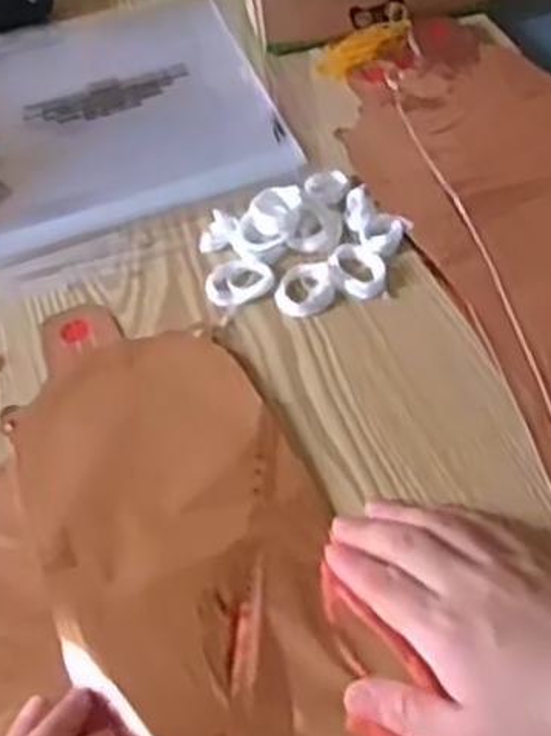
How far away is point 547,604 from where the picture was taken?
1.381ft

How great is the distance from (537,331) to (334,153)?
0.186 m

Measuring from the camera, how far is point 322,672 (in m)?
0.451

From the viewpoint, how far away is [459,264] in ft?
1.922

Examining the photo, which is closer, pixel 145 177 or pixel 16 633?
pixel 16 633

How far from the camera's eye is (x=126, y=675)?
1.509 ft

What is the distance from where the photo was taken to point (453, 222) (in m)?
0.600

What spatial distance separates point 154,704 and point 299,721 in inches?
2.35

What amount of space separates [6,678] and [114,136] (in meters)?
0.350

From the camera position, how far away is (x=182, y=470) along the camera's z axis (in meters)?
0.517

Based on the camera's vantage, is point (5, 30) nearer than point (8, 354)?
No

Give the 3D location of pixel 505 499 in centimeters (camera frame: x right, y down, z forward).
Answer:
(10.9, 6.0, 49.4)

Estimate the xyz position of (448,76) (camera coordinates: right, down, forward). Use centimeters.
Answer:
(11.8, -19.8, 66.4)

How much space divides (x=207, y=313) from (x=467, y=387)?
150 mm

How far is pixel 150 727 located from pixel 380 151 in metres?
0.357

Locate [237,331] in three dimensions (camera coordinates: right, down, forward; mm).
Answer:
(-20, -21, 564)

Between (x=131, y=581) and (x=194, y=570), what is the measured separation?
2.9 cm

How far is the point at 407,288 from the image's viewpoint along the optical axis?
1.876 feet

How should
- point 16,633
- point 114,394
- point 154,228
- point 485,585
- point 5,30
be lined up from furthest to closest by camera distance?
point 5,30
point 154,228
point 114,394
point 16,633
point 485,585

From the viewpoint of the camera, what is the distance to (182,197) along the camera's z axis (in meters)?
0.642

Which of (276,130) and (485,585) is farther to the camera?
(276,130)

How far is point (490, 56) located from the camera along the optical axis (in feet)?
2.204

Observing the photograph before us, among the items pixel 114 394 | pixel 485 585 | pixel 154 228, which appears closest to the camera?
pixel 485 585
